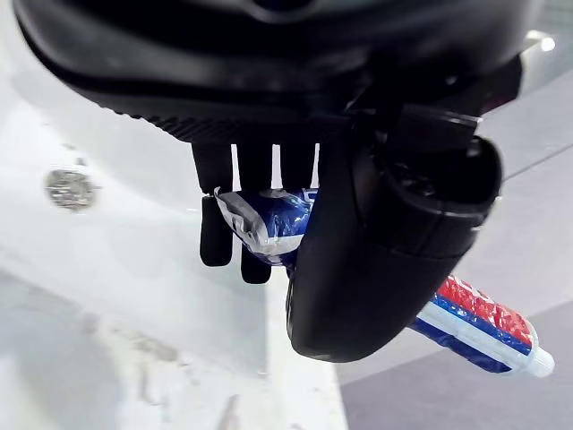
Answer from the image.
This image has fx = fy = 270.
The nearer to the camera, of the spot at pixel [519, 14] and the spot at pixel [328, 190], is the spot at pixel [519, 14].
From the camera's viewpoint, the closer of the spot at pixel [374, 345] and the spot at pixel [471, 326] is the spot at pixel [374, 345].
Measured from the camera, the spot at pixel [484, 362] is 12.3 cm away.
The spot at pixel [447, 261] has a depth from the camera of 5.5 cm.
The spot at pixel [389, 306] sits 6.4 cm from the camera.
